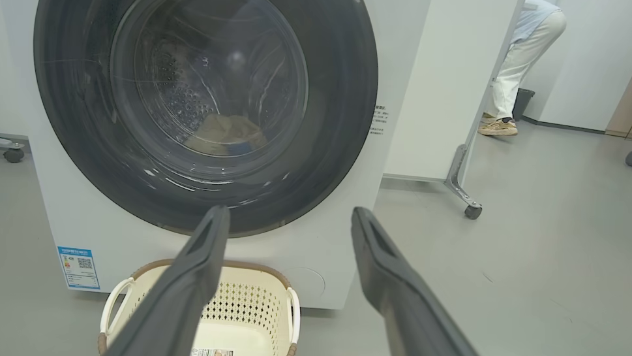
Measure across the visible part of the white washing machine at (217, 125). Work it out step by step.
Real size: about 55.5 cm
Edge pixels: (29, 125), (394, 125)
Apparent size = 394 - 29 = 365 px
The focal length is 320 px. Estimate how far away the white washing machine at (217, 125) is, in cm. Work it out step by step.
Distance = focal length * real size / apparent size = 320 * 55.5 / 365 = 48.7 cm
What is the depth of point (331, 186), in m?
0.49
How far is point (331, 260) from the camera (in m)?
0.60
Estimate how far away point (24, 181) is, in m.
1.00
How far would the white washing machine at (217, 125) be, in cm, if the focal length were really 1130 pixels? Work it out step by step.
Distance = focal length * real size / apparent size = 1130 * 55.5 / 365 = 171.8 cm
